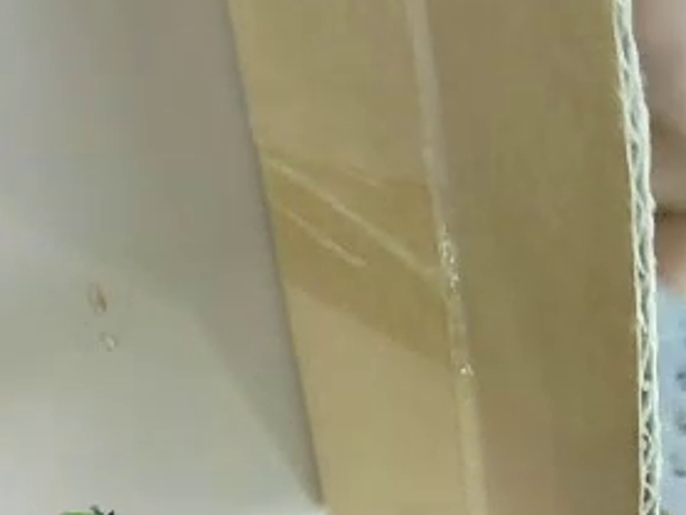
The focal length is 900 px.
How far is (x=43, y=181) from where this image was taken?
0.262 meters

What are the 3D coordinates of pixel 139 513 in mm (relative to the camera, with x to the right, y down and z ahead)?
(-70, 88, 296)

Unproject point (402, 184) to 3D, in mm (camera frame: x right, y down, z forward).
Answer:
(14, -18, 217)

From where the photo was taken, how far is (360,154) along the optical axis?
0.760 ft

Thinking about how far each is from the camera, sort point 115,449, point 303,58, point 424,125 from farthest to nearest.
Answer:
point 115,449 → point 303,58 → point 424,125

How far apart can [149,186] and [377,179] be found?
0.088 meters

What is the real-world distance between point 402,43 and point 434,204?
0.123 ft

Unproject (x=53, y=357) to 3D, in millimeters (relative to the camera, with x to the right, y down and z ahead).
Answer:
(-91, 31, 272)

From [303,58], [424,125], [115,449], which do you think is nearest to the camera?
[424,125]

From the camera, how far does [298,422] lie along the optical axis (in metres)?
0.325

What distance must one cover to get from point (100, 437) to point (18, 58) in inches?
4.91

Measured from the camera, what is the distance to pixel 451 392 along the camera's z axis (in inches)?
8.77

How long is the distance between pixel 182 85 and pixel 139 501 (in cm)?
14.1

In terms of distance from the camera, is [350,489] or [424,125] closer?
[424,125]

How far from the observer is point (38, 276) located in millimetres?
265

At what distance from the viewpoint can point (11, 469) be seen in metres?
0.270

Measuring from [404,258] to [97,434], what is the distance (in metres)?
0.126

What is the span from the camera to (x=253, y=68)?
278mm

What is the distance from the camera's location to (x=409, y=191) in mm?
215

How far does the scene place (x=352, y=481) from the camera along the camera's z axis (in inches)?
12.01

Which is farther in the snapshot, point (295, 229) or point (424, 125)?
point (295, 229)

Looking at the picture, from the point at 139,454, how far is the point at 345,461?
71 millimetres

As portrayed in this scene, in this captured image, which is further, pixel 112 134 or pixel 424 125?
pixel 112 134
